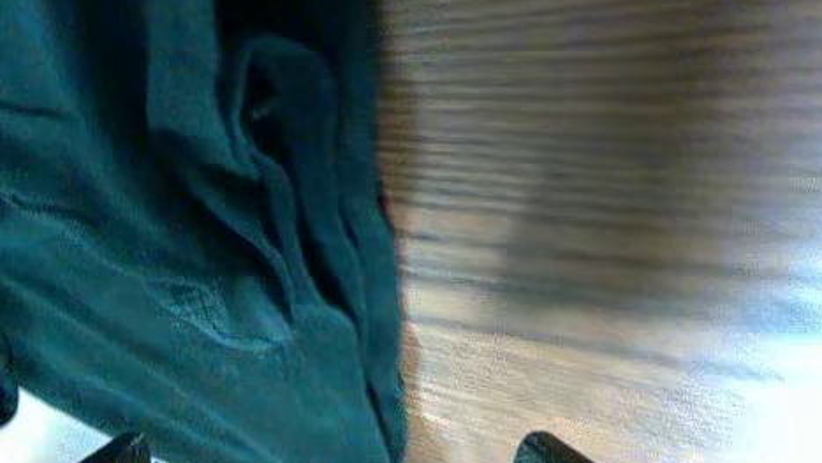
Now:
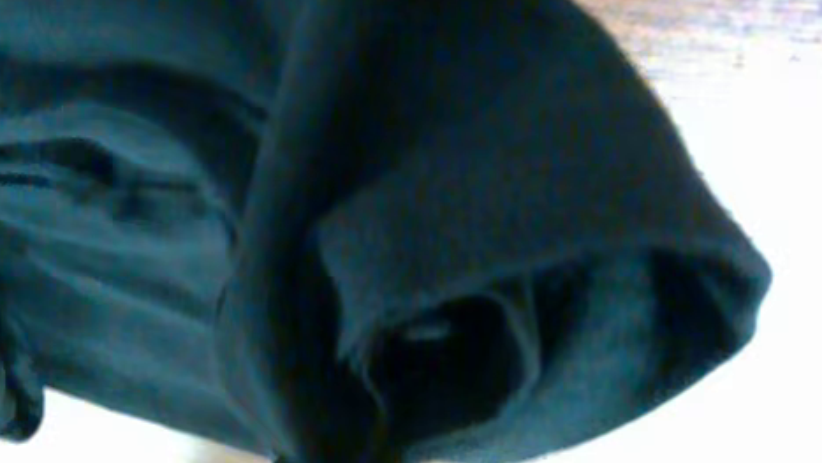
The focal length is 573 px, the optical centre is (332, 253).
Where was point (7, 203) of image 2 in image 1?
out of view
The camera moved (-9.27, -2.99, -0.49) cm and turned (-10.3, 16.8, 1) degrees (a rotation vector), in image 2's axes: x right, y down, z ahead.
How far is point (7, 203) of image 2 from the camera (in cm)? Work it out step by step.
Same point in image 1: out of view, so can't triangulate
Depth: about 15.5 cm
